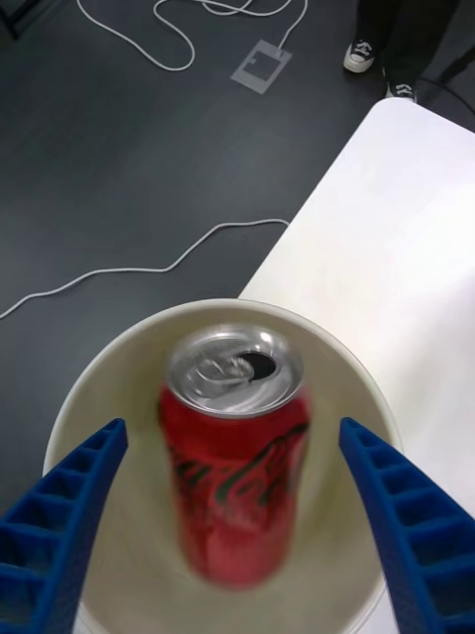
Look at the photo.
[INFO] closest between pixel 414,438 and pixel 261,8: pixel 414,438
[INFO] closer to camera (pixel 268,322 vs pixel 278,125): pixel 268,322
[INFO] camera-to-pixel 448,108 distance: 1.49 m
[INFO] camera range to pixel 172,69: 1.57 m
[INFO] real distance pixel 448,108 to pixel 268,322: 1.68 m
